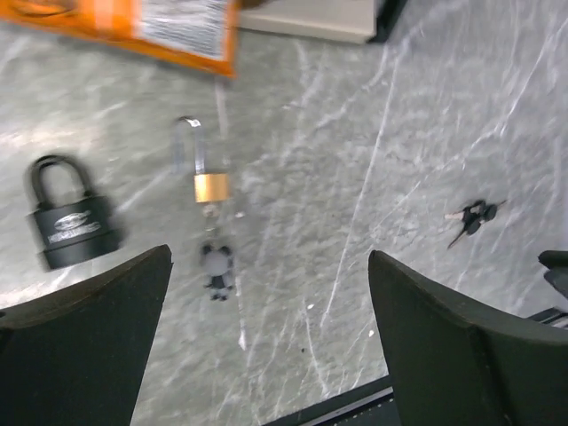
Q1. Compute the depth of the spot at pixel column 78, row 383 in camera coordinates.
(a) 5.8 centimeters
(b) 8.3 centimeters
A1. b

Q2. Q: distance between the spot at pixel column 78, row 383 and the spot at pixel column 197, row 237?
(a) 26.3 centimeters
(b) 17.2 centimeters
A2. a

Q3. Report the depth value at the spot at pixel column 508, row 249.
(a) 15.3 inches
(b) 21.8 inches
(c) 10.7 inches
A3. b

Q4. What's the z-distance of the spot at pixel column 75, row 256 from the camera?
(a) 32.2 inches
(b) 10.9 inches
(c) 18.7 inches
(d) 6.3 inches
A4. b

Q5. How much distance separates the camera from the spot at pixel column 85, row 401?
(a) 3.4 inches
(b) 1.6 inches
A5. a

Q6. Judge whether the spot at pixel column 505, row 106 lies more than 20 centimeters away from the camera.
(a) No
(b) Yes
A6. b

